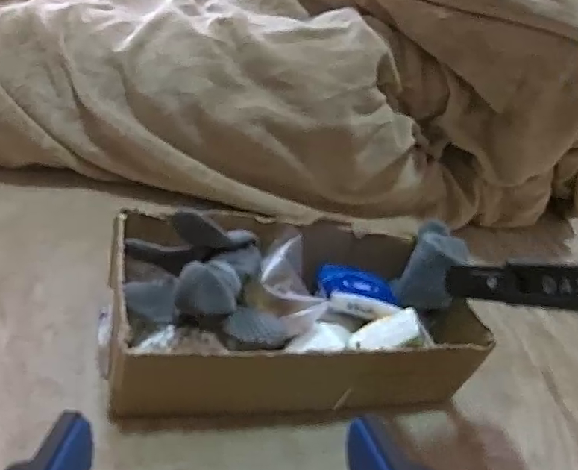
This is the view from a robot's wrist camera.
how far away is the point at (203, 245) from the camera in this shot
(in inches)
10.9 in
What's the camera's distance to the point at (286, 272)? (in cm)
30.6 cm
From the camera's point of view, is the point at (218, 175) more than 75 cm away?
No
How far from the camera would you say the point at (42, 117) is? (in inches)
15.1 in
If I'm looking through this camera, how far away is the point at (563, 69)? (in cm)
40.9 cm
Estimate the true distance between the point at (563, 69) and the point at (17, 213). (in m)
0.568 m
